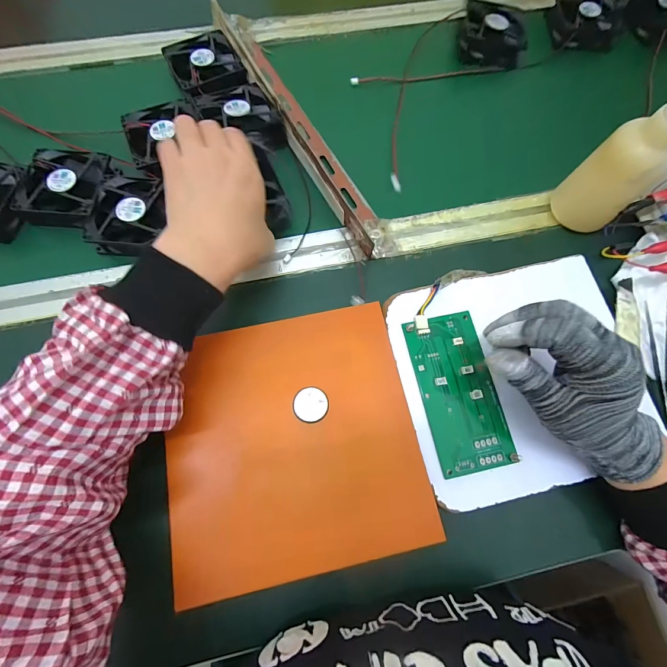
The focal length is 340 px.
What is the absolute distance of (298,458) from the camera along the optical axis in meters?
0.271

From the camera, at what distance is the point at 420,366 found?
0.299 metres

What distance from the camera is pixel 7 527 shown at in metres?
0.167

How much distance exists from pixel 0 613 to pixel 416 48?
66.1 cm

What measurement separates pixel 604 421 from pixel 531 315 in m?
0.083

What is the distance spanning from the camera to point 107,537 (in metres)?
0.223

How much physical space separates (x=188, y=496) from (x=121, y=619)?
19.8 cm

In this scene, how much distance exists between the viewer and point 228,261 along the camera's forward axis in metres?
0.241

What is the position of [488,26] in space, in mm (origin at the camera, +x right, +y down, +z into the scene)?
(201, -398, 435)

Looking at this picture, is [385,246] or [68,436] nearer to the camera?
[68,436]

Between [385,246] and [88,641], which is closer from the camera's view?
[88,641]

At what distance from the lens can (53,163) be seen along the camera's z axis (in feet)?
1.158

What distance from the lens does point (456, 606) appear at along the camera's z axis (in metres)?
0.222

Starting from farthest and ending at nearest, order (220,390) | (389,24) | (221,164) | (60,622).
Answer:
(389,24) → (220,390) → (221,164) → (60,622)

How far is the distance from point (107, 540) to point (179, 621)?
0.659 feet

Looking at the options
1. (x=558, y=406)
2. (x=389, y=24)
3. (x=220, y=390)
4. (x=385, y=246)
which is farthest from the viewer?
(x=389, y=24)

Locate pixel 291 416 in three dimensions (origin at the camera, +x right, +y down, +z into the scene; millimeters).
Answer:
(-35, 69, 279)

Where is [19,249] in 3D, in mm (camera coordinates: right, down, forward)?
(-357, -95, 382)

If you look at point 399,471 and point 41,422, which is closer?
point 41,422

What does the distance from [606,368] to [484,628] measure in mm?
175

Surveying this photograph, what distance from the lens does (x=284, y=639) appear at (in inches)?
8.44

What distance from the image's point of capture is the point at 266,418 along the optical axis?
0.277m

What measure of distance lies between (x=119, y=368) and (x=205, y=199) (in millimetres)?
128
